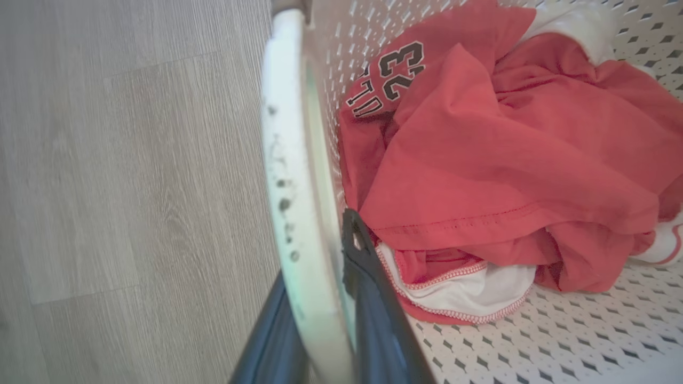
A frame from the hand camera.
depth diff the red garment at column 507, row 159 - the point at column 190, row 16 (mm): -278
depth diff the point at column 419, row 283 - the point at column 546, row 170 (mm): 32
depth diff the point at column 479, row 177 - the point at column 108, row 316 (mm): -234
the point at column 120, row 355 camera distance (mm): 372
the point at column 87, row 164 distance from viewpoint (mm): 382
